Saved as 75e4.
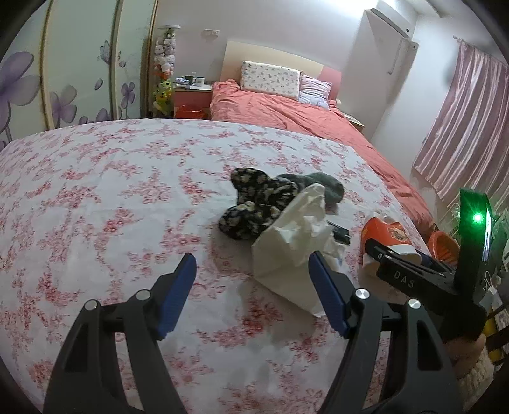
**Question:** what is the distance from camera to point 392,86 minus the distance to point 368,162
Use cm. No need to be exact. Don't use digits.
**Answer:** Eighty-five centimetres

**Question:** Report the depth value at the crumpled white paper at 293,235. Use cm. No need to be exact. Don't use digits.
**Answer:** Fourteen centimetres

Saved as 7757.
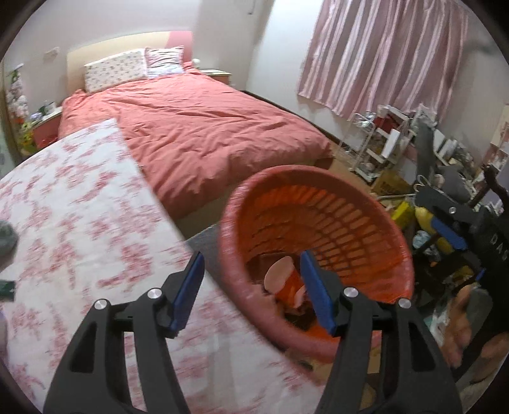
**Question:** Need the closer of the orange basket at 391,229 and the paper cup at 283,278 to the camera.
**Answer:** The orange basket

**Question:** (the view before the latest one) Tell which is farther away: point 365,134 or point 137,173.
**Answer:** Point 365,134

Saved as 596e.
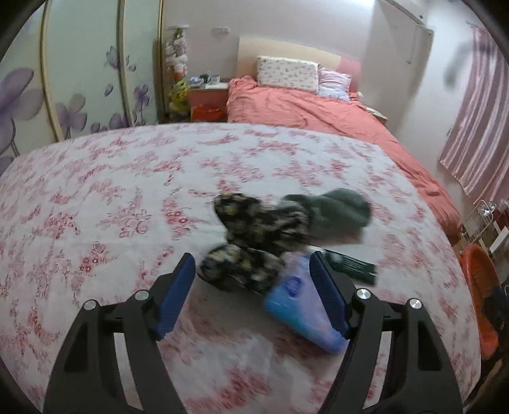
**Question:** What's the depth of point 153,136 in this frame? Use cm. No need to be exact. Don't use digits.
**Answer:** Twenty-nine centimetres

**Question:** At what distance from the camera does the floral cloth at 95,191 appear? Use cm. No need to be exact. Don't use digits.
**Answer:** Nineteen centimetres

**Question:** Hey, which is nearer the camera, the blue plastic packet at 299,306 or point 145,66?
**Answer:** The blue plastic packet at 299,306

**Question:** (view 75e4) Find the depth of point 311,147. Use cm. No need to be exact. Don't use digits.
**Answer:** Forty centimetres

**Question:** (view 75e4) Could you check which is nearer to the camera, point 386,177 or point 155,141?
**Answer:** Point 155,141

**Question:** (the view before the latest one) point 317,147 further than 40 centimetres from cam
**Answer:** Yep

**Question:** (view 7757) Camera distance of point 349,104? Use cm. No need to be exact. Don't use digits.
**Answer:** One hundred seventy-two centimetres

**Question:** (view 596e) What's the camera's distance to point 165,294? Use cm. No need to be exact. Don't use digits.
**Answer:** Seven centimetres

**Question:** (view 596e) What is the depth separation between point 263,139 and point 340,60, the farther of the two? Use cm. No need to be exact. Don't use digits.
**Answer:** One hundred twenty-eight centimetres

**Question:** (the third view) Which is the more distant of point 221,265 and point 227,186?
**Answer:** Point 227,186

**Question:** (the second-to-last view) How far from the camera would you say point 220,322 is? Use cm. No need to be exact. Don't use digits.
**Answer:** Twelve centimetres

